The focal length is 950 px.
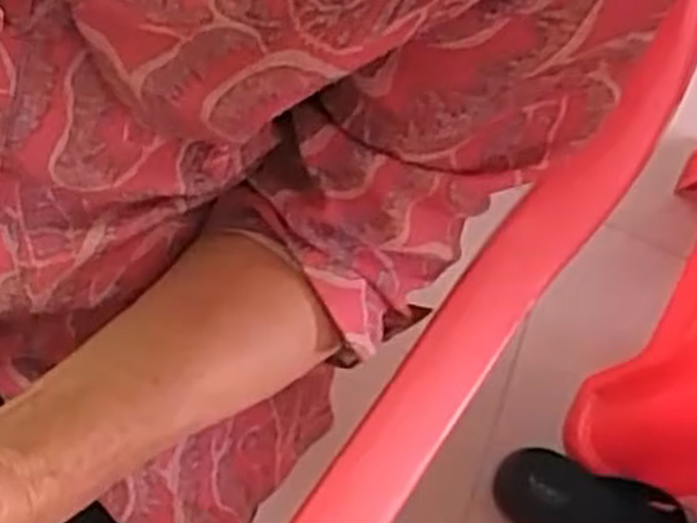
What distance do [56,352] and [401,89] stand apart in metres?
0.188

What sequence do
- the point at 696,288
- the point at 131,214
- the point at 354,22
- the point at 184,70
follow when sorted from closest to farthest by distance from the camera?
the point at 354,22, the point at 184,70, the point at 131,214, the point at 696,288

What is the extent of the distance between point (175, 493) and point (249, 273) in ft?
0.399

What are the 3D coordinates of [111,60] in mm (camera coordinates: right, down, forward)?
(-81, -69, 320)

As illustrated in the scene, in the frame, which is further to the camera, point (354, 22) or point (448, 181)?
point (448, 181)

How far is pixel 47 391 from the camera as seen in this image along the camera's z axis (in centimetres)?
31.9

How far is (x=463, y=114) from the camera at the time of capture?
330 millimetres

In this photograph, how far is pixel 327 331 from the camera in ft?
1.273

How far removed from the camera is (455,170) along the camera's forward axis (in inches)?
14.21

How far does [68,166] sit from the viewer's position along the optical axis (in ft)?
1.132

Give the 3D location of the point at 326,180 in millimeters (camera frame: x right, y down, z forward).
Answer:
(-9, -31, 372)

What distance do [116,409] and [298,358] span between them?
0.294 feet

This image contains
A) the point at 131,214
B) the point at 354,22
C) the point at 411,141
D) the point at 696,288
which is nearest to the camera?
the point at 354,22

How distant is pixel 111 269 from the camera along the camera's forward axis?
0.389 m

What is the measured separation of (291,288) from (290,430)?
0.123 m

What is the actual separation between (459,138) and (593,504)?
0.620 meters

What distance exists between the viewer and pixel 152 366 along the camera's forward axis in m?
0.337

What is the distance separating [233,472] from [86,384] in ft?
0.462

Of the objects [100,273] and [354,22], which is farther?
[100,273]

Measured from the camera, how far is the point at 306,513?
1.269ft

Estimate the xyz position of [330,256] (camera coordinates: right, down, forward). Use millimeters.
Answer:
(-8, -2, 385)

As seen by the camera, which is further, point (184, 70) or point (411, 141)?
point (411, 141)

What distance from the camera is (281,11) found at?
0.287m
